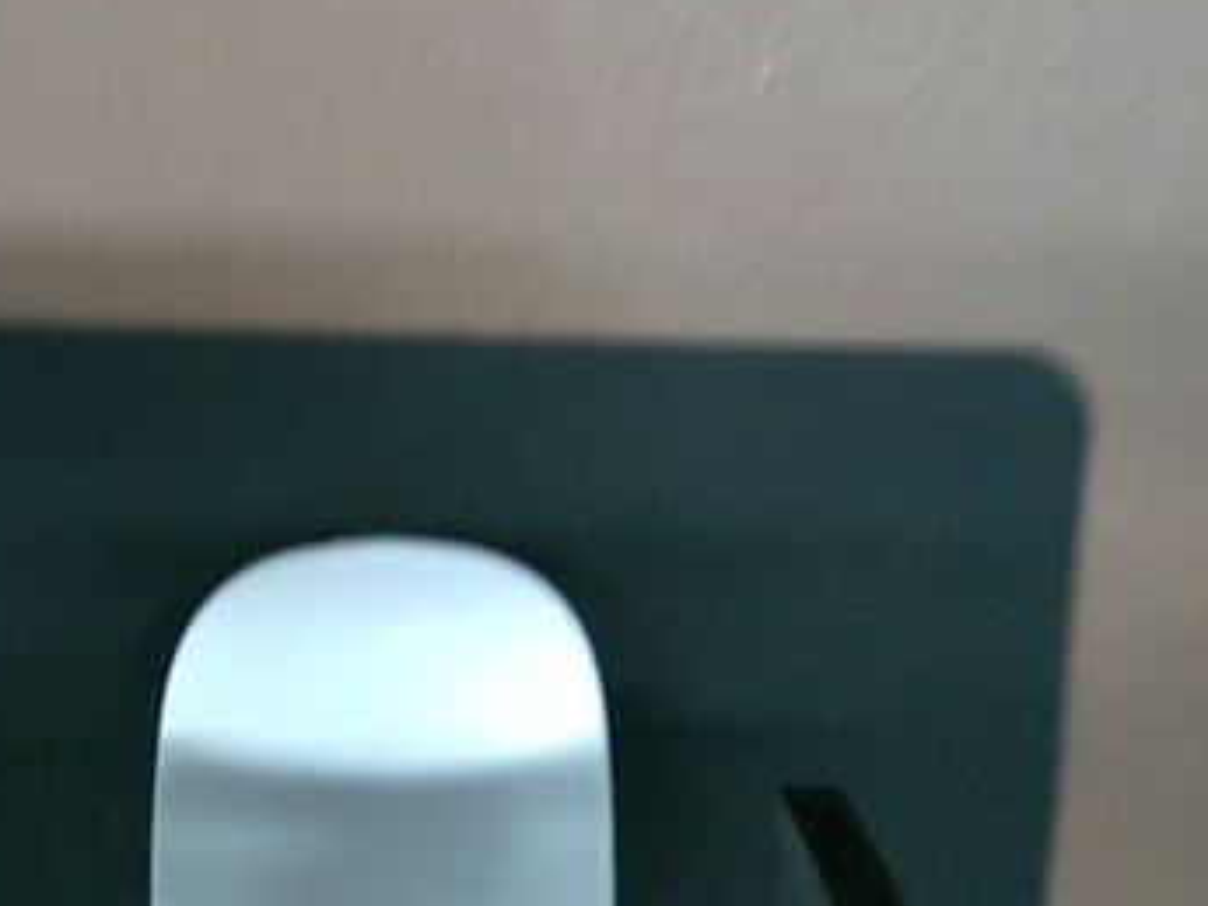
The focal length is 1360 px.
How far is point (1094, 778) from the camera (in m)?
0.191
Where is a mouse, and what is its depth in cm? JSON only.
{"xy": [379, 869], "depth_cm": 17.4}
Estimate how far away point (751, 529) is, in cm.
18.3
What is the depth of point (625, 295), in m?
0.178
